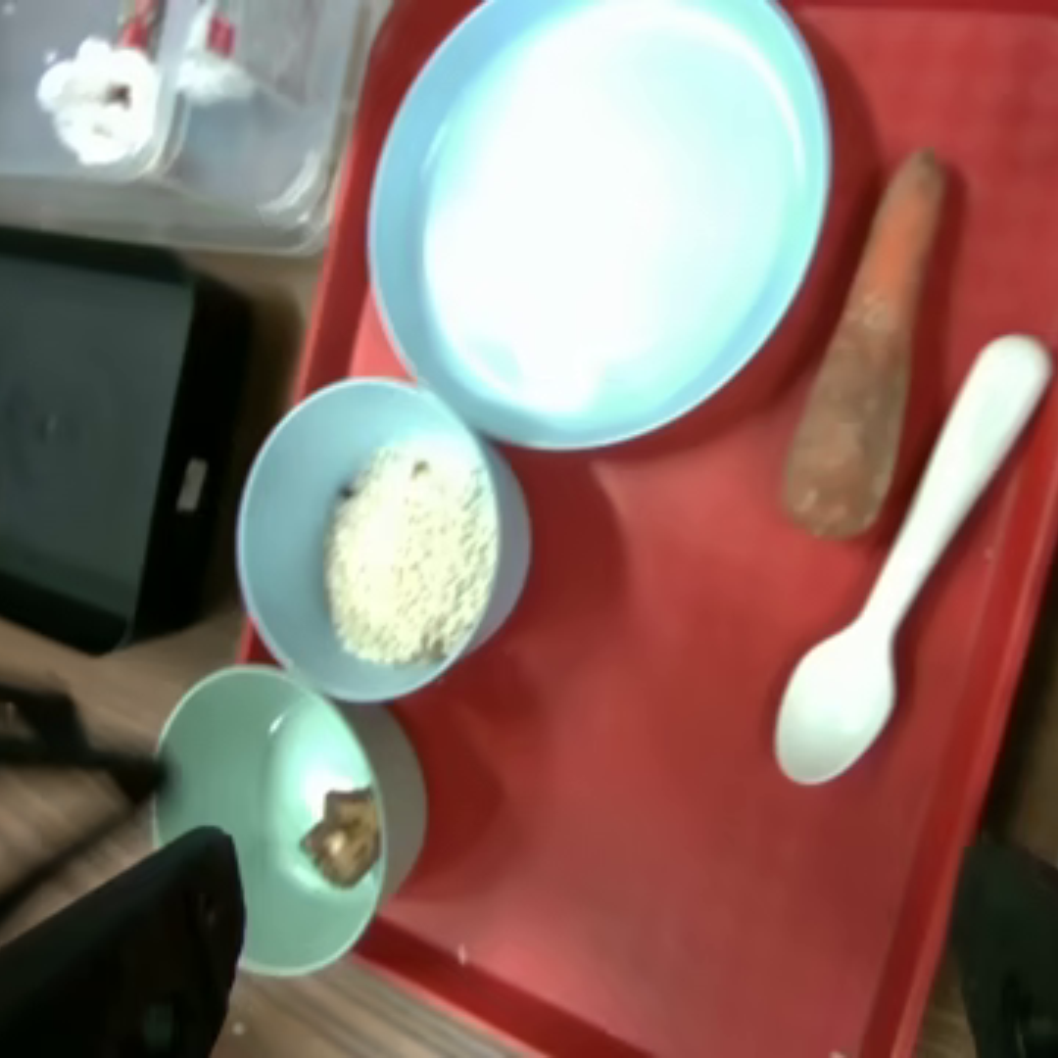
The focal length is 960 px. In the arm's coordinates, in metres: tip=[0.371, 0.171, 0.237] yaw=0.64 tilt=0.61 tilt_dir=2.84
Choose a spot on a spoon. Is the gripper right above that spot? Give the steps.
Spoon: at (900, 601)
Going straight down, the gripper lands at: (873, 672)
Gap right in the image ≈ 0.009 m
Gap up in the image ≈ 0.023 m
Image right, in the arm's axes = (cos(yaw), sin(yaw)) = (cos(0.64), sin(0.64)) = (0.802, 0.597)
Image up, in the arm's axes = (-sin(yaw), cos(yaw)) = (-0.597, 0.802)
Move = gap right · image right + gap up · image up = 0.009 · (0.802, 0.597) + 0.023 · (-0.597, 0.802) = (-0.007, 0.024) m
Goal = tip + move = (0.371, 0.171) + (-0.007, 0.024) = (0.364, 0.195) m
Length of the move = √((-0.007)² + 0.024²) = 0.025 m
Lined up (within 0.02 m)? 0.025 ≥ 0.02, so no
